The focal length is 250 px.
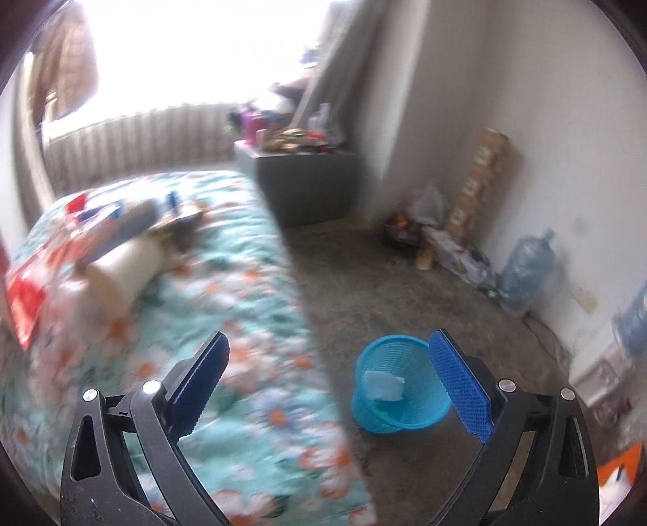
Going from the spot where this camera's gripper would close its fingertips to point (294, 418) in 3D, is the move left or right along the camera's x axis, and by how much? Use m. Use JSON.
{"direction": "left", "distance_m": 0.027}

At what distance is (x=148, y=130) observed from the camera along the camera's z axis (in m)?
1.527

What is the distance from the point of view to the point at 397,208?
1442mm

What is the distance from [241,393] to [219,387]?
0.059 feet

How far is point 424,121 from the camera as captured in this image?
3.731 feet

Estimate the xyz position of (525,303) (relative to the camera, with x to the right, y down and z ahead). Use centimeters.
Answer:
(103.1, 19.2, 99.8)

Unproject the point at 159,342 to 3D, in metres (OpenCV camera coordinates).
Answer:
(-0.143, 0.064, 0.168)

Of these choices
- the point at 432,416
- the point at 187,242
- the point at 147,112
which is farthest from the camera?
the point at 147,112

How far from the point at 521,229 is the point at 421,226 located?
635mm

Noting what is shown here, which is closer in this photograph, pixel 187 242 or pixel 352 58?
pixel 187 242

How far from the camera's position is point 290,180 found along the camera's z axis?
3.684 feet

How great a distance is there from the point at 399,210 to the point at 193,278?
139.6 centimetres

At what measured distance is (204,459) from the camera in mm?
113

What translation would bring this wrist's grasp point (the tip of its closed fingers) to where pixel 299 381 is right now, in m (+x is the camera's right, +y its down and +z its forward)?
(-0.025, 0.057, 0.057)

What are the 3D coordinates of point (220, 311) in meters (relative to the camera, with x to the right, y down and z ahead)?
(-0.098, 0.040, 0.206)

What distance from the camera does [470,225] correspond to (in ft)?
4.259

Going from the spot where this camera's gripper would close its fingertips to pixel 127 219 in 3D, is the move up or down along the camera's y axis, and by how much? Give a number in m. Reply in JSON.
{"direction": "up", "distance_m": 0.091}

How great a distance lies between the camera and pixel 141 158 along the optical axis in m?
1.650

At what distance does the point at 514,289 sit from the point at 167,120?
2.859 m

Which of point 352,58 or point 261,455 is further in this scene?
point 352,58

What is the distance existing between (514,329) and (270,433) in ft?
4.120

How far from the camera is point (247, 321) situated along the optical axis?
20.7cm

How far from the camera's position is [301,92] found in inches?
53.70

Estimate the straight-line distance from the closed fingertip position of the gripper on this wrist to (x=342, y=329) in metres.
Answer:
0.722

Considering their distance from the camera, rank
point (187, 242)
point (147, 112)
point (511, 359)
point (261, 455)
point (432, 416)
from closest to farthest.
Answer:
point (261, 455), point (187, 242), point (432, 416), point (511, 359), point (147, 112)

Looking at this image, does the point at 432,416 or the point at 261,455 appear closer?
the point at 261,455

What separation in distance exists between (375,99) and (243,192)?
118.8 cm
